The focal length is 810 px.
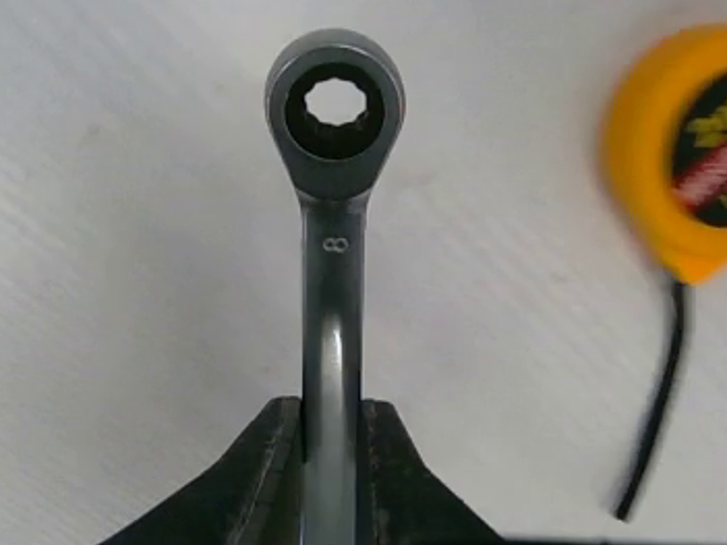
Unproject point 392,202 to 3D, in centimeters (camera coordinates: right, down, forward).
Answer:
(0.8, -1.8, 21.2)

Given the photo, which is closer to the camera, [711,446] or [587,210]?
[587,210]

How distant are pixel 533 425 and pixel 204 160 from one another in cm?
12.3

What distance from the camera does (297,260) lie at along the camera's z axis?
0.701ft

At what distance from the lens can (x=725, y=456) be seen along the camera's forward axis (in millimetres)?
256

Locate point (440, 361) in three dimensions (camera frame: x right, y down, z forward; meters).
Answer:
(0.022, 0.025, 0.229)

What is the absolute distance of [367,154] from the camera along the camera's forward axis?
11.0cm

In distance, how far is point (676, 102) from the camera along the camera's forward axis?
194 mm

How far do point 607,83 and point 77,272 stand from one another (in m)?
0.144

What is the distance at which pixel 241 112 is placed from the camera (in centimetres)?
19.9

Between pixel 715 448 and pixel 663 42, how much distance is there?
12.8cm

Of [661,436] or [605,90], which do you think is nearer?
[605,90]

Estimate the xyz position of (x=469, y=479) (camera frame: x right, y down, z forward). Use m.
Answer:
(0.032, 0.063, 0.244)

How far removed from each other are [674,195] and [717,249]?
2.0cm

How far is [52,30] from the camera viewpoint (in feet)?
0.615

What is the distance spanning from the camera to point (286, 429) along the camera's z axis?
0.127 metres

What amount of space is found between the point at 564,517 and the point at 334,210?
0.581 feet

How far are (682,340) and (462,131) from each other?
3.65 inches

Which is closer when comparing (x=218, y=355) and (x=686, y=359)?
(x=218, y=355)

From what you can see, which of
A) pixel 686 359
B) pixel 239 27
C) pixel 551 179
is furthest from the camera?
pixel 686 359

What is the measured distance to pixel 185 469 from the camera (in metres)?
0.229

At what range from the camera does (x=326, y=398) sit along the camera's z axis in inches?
5.33

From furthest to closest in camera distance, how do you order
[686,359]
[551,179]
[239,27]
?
1. [686,359]
2. [551,179]
3. [239,27]
